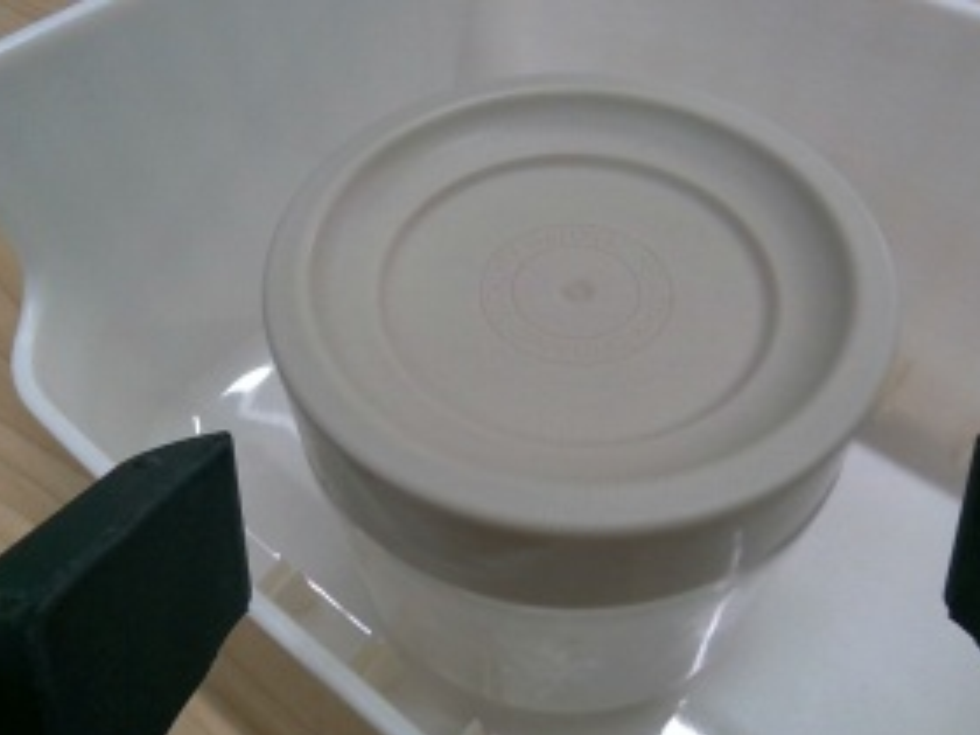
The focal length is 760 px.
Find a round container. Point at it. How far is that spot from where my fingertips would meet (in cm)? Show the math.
Where the fingertips would meet: pixel (587, 463), depth ≈ 11.2 cm
Round container: pixel (582, 281), depth ≈ 10.1 cm
Forward = object depth - fingertip depth = 10.1 - 11.2 = -1.1 cm
Right of the fingertips ≈ -0.1 cm
Down from the fingertips ≈ -2.5 cm
Straight-line distance = √(forward² + right² + down²) = √((-1.1)² + (-0.1)² + (-2.5)²) = 2.7 cm
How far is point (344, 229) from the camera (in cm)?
10.2
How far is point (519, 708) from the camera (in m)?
0.15
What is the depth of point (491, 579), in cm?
8.5
